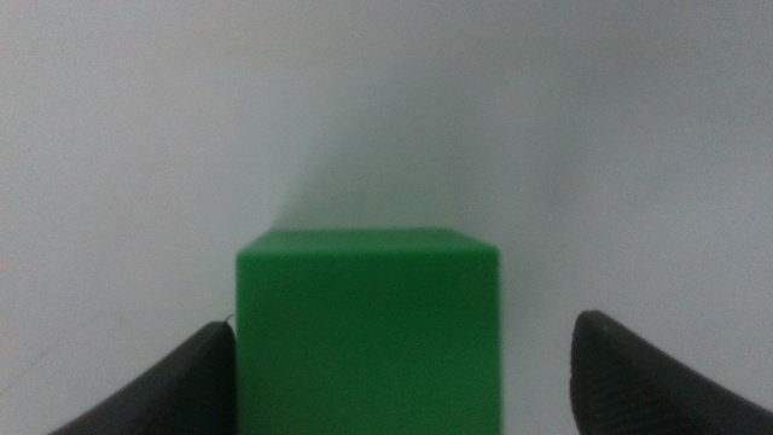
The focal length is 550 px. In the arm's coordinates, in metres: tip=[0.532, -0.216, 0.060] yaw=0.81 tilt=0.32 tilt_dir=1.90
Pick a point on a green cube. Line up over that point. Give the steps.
Green cube: at (367, 329)
Where the gripper would land: (404, 360)
Gap right in the image ≈ -0.008 m
Gap up in the image ≈ 0.009 m
Image right, in the arm's axes = (cos(yaw), sin(yaw)) = (cos(0.81), sin(0.81)) = (0.689, 0.724)
Image up, in the arm's axes = (-sin(yaw), cos(yaw)) = (-0.724, 0.689)
Move = gap right * image right + gap up * image up = -0.008 * (0.689, 0.724) + 0.009 * (-0.724, 0.689) = (-0.012, 0.000) m
New position = tip + move = (0.532, -0.216) + (-0.012, 0.000) = (0.520, -0.216) m
Distance to move = sqrt((-0.012)^2 + 0.000^2) = 0.012 m
Lined up to begin with (within 0.02 m)? 0.012 < 0.02, so yes
